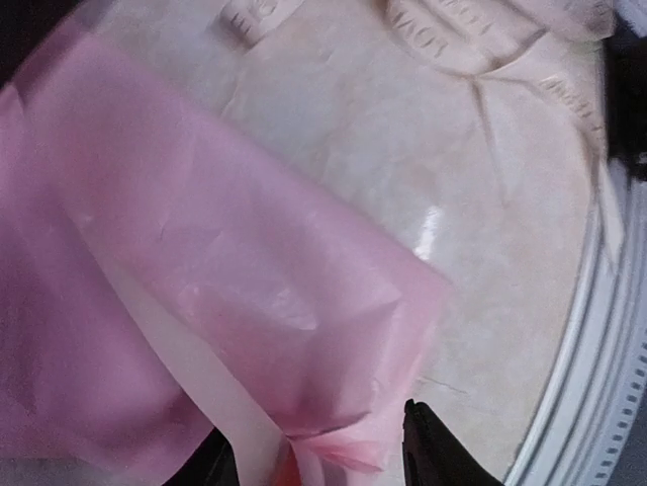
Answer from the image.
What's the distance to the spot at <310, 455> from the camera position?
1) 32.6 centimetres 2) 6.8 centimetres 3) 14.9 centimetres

3)

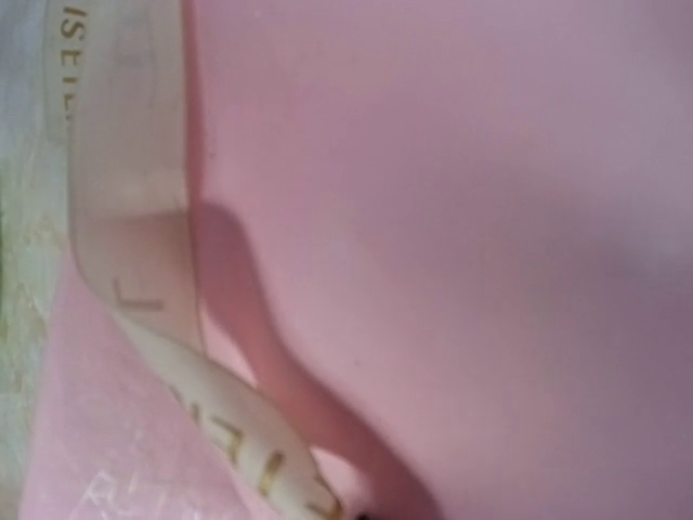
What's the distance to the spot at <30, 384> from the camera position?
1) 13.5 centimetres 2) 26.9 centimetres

2)

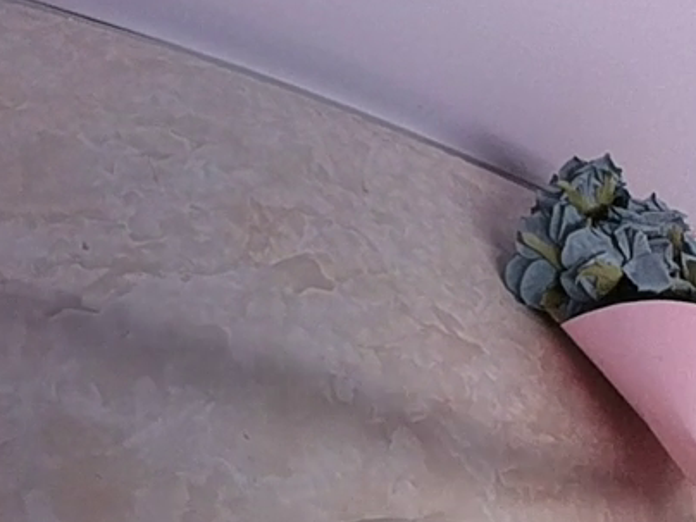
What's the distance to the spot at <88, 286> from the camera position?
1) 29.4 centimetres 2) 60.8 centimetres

1)

